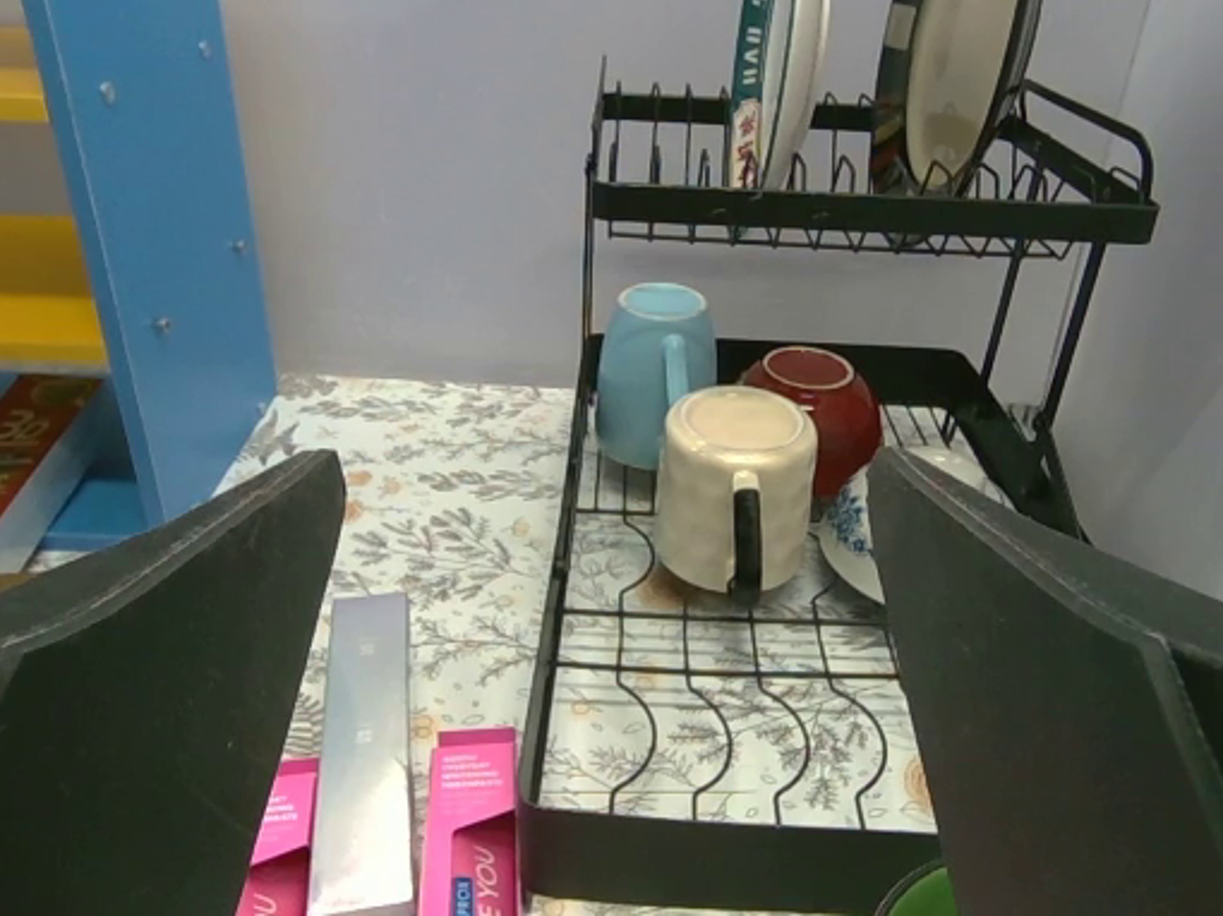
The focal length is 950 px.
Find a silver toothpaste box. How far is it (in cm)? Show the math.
Location: (360, 838)
Endpoints: (322, 754), (408, 754)
Span in the image = 408 - 322 = 86 px
Actual span: about 3.6 cm
Distance = focal length * actual span / span in the image = 950 * 3.6 / 86 = 39.8 cm
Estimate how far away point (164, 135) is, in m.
0.534
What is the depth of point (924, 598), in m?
0.122
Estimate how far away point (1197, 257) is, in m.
0.540
